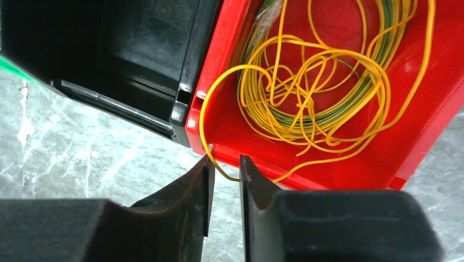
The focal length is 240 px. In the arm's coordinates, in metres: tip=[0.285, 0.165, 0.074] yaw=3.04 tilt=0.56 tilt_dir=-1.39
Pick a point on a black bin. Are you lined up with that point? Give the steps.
Black bin: pixel (115, 51)
Spot straight below the gripper: (234, 144)
Gap right in the image ≈ -0.111 m
Gap up in the image ≈ 0.064 m
Image right, in the arm's axes = (cos(yaw), sin(yaw)) = (cos(3.04), sin(3.04)) = (-0.995, 0.101)
Image up, in the arm's axes = (-sin(yaw), cos(yaw)) = (-0.101, -0.995)
Move = gap right × image right + gap up × image up = -0.111 × (-0.995, 0.101) + 0.064 × (-0.101, -0.995) = (0.104, -0.075) m
New position = tip + move = (0.285, 0.165) + (0.104, -0.075) = (0.389, 0.090) m
Length of the move = √(0.104² + (-0.075)²) = 0.128 m
Lined up (within 0.02 m)? 0.128 ≥ 0.02, so no
